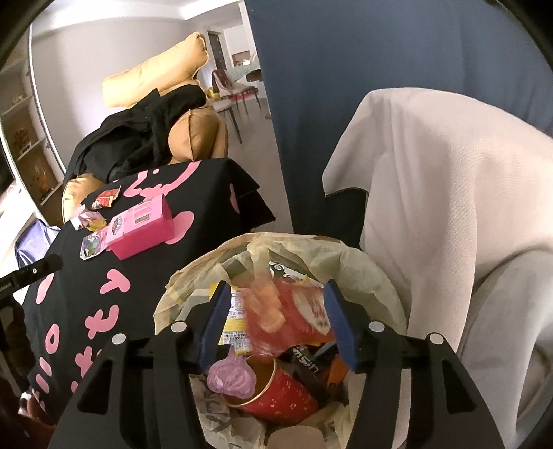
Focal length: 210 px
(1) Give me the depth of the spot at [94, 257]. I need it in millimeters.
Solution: Somewhere near 293 mm.
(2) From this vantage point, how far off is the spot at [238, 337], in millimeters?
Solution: Depth: 185 mm.
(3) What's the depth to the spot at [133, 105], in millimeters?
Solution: Looks like 783 mm.
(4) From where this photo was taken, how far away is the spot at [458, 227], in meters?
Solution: 0.086 m from the camera.
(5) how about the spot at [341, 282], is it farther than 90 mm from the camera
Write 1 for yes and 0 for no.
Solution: 1
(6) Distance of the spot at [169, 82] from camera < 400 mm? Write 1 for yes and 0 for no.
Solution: 0
